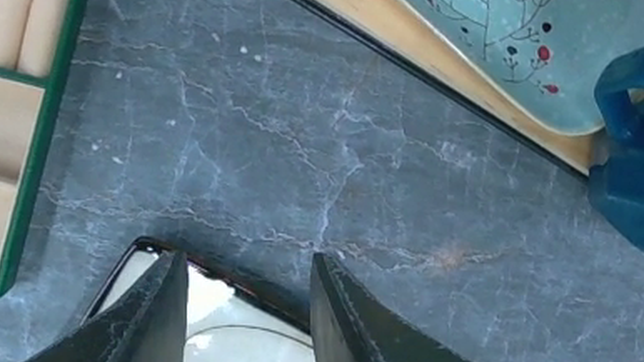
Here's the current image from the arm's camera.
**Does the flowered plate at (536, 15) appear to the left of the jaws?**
No

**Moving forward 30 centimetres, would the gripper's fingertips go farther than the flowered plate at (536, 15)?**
Yes

